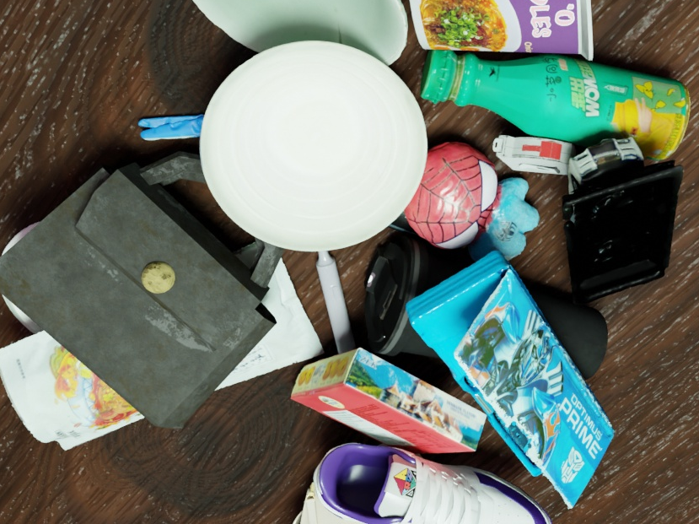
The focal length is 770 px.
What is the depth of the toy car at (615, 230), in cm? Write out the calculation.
Edges: (623, 137), (623, 289)
Actual size across the line of sight ≈ 12.8 cm
Size in pixels = 289 - 137 = 152 px
Distance = focal length × actual size / size in pixels = 770 × 12.8 / 152 = 64.8 cm
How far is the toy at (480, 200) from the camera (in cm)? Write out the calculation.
Edges: (421, 178), (537, 225)
Actual size across the line of sight ≈ 10.9 cm
Size in pixels = √((537 - 421)² + (225 - 178)²) = 125 px
Distance = focal length × actual size / size in pixels = 770 × 10.9 / 125 = 67.1 cm
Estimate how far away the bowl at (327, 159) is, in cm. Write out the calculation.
Edges: (200, 146), (427, 146)
Actual size across the line of sight ≈ 18.6 cm
Size in pixels = 427 - 200 = 227 px
Distance = focal length × actual size / size in pixels = 770 × 18.6 / 227 = 63.1 cm
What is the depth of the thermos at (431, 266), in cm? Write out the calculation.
Edges: (364, 290), (604, 318)
Actual size across the line of sight ≈ 22.3 cm
Size in pixels = √((604 - 364)² + (318 - 290)²) = 242 px
Distance = focal length × actual size / size in pixels = 770 × 22.3 / 242 = 71.0 cm
